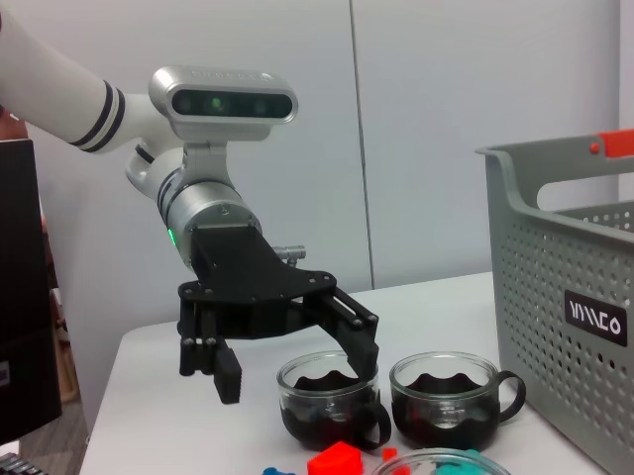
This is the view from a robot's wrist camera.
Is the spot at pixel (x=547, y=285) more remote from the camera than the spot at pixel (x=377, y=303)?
nope
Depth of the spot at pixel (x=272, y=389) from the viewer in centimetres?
I'd estimate 54 centimeters.
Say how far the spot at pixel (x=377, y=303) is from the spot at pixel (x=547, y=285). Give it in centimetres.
The distance is about 35 centimeters.
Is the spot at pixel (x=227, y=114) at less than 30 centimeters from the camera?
nope
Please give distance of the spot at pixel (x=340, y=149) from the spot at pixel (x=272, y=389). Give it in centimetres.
Close to 37 centimeters.
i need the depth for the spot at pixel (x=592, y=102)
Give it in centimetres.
Estimated at 84 centimeters.
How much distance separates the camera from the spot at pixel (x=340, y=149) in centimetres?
Roughly 80 centimeters.
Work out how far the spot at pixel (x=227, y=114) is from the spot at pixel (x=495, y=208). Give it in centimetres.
About 22 centimeters.
